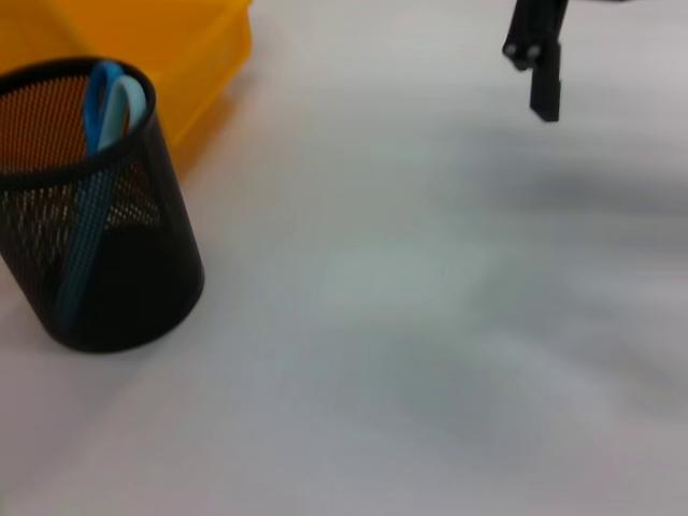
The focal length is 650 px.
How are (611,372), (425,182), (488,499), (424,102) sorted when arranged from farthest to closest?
(424,102) → (425,182) → (611,372) → (488,499)

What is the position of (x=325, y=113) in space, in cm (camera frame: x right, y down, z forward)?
(-0.8, -9.6, 42.9)

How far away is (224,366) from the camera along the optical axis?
293mm

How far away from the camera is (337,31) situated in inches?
19.91

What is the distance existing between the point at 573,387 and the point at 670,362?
1.74 inches

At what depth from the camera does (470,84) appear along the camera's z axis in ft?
1.452

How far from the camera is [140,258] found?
0.910ft

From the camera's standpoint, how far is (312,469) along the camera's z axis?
0.840ft

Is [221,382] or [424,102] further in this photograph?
[424,102]

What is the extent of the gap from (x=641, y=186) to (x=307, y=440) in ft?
0.758

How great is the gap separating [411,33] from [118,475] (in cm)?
37.7

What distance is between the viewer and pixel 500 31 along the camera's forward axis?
1.611 ft

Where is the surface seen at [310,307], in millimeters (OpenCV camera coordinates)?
(-13, 23, 313)

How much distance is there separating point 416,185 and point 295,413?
158 mm

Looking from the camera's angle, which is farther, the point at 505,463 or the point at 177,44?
the point at 177,44

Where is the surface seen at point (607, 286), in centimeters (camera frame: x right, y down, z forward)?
(12.8, 1.2, 31.2)

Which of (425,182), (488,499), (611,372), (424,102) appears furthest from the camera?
(424,102)

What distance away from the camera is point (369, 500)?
24.6 cm

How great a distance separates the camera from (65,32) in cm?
31.4

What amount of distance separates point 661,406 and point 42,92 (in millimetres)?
290

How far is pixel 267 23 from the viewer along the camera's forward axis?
52.3cm

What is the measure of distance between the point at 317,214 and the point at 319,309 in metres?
0.068

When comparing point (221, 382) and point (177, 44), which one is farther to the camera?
point (177, 44)
